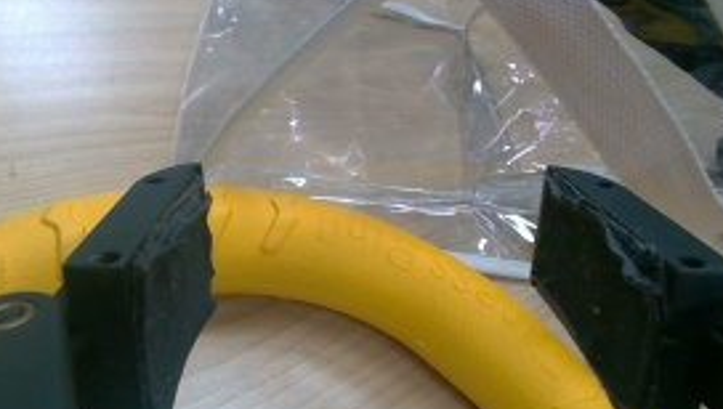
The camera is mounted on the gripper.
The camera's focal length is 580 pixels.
(1) What's the range from the camera to point (134,163)? A rough figure will do.
Solution: 0.25 meters
(2) Which has the larger depth value, point (139,317) or point (554,261)?
Solution: point (554,261)
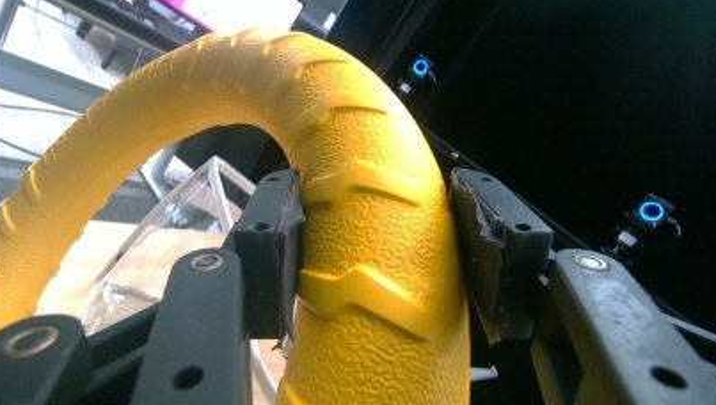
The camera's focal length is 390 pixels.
(3) What's the range from the camera to point (612,240)? A rough figure will do.
Solution: 1.15 meters
(4) Which has the larger depth value, point (548,57) or point (373,372)?
Solution: point (548,57)
